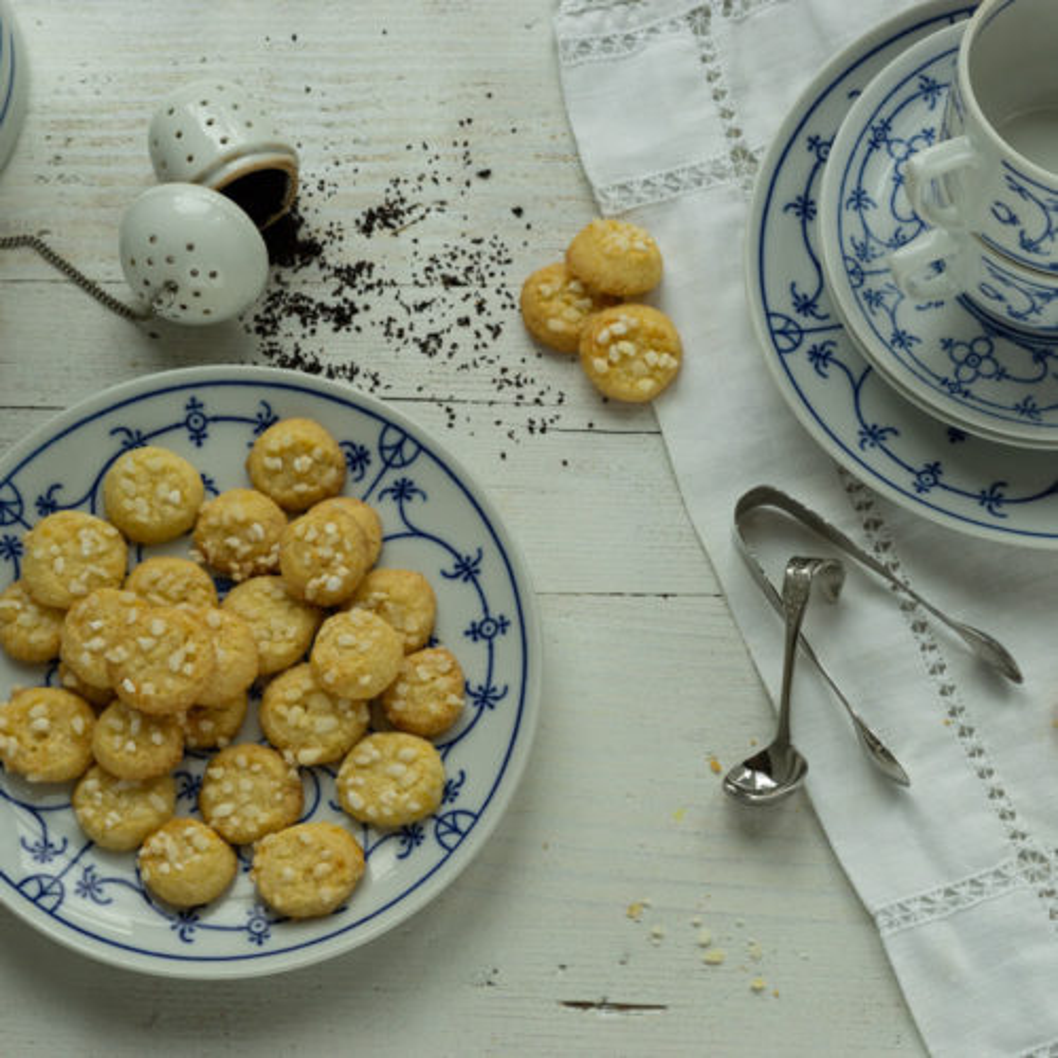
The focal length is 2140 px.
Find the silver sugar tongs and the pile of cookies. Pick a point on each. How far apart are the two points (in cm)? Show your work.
Silver sugar tongs: pixel (874, 566), depth ≈ 68.3 cm
Pile of cookies: pixel (606, 312), depth ≈ 69.7 cm
Offset in the image plane ≈ 11.9 cm
Depth offset = 69.7 − 68.3 = 1.4 cm
Straight-line distance = √(offset in the image plane² + depth offset²) = √(11.9² + 1.4²) = 12.0 cm
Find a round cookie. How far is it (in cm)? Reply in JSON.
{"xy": [307, 868], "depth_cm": 65.8}
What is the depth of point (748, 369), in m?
0.704
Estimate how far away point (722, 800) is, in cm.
68.9
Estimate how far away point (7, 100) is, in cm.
71.1
